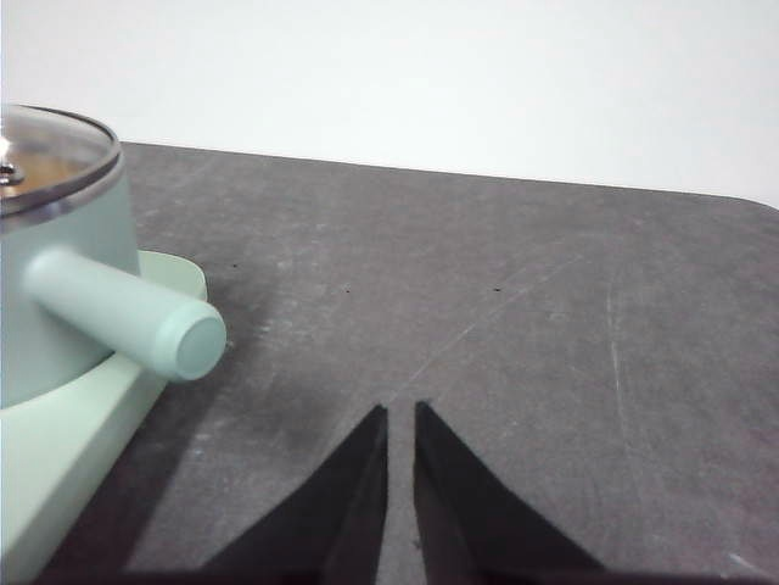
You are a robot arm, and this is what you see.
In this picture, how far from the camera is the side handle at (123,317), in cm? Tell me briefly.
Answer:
From the viewpoint of this photo, the side handle at (123,317) is 20.4 centimetres away.
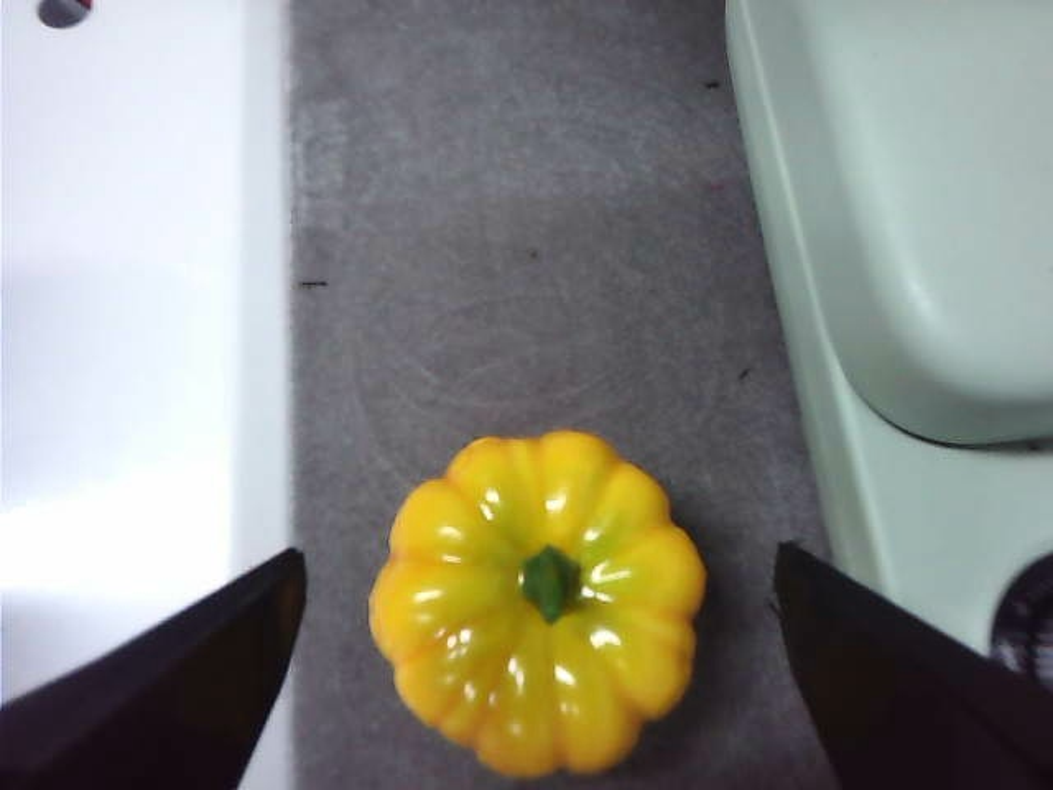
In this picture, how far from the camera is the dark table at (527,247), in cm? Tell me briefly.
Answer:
From the viewpoint of this photo, the dark table at (527,247) is 24.8 centimetres away.
